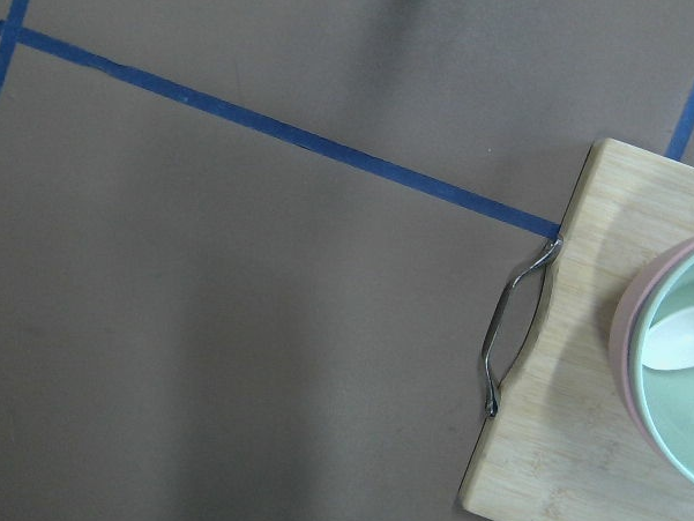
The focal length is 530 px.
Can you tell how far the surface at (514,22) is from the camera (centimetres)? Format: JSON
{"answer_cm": 31.5}
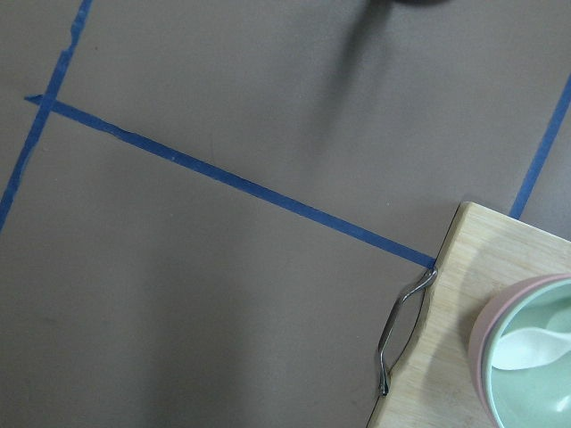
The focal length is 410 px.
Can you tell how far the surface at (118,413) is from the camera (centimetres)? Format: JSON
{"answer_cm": 35.2}
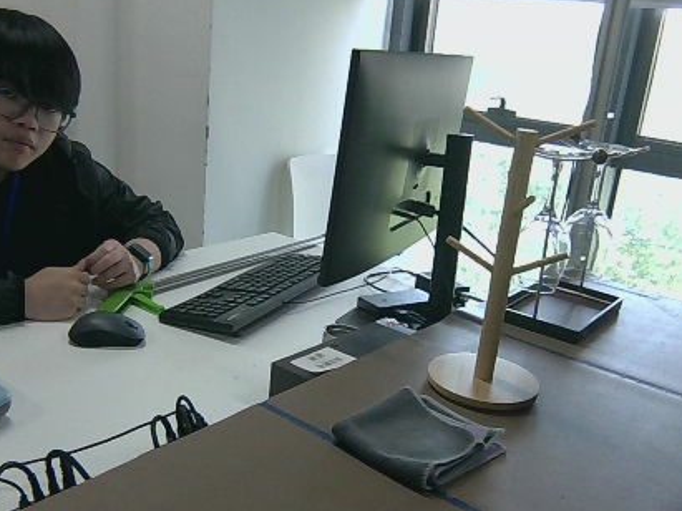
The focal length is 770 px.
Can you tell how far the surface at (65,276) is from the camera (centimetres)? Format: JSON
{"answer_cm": 120.4}
